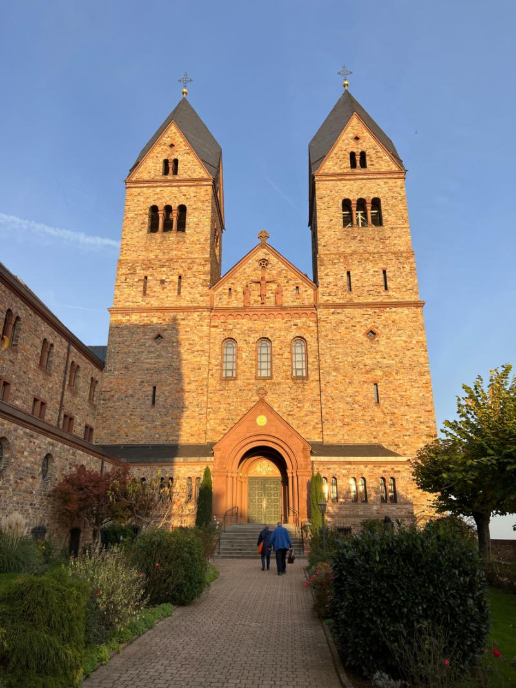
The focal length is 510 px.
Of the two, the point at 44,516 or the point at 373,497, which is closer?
the point at 44,516

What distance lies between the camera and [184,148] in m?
35.2

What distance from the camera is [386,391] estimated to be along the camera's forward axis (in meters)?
27.8

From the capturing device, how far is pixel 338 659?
24.6 feet

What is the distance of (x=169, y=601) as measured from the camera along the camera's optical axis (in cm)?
1137

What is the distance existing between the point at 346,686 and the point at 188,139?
117ft

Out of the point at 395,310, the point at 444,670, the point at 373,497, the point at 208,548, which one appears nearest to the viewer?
the point at 444,670

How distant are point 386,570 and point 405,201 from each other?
29405mm

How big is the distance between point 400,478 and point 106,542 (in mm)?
14033

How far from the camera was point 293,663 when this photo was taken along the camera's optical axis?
24.5 ft

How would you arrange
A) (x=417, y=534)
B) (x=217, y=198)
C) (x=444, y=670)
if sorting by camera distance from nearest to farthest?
(x=444, y=670) → (x=417, y=534) → (x=217, y=198)

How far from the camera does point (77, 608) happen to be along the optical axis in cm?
620

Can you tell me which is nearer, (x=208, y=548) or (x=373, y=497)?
(x=208, y=548)

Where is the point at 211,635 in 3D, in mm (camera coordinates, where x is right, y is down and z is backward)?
(-830, 5167, -8961)

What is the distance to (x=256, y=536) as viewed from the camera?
2323 centimetres

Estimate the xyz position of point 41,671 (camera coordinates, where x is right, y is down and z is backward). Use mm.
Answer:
(-2430, 3676, -5672)

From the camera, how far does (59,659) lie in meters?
5.78

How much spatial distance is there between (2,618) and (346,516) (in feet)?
67.2

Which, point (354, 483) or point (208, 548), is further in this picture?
point (354, 483)

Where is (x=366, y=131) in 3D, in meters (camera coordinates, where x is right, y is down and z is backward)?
(7.50, -14.62, -34.84)

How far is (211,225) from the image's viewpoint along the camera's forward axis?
3288 cm

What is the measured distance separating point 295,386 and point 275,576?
43.1 feet

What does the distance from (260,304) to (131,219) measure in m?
10.6
